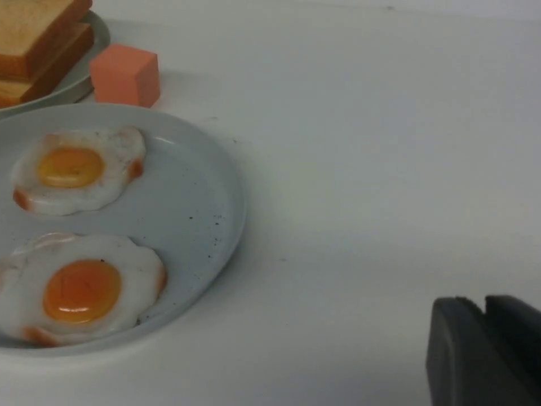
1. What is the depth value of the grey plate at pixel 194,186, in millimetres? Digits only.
322
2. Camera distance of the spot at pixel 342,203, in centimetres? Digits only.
32.5
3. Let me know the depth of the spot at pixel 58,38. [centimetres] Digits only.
37.6
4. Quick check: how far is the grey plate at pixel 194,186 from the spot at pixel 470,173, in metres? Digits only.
0.189
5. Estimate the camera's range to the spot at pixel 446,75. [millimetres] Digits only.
448
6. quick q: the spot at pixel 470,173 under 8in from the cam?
no
